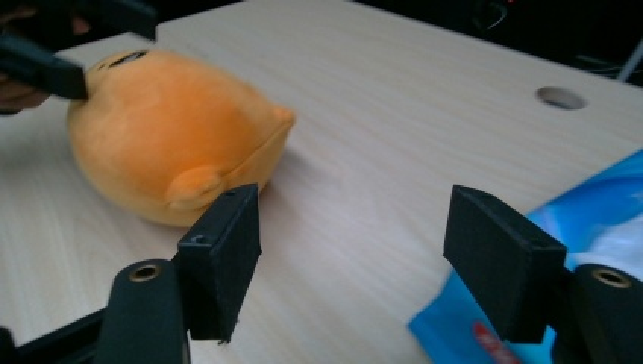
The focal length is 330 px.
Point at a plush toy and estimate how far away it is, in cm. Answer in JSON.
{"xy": [179, 132], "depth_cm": 18.6}
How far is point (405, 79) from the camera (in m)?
0.396
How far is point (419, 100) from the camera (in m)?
0.362
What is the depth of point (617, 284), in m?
0.061
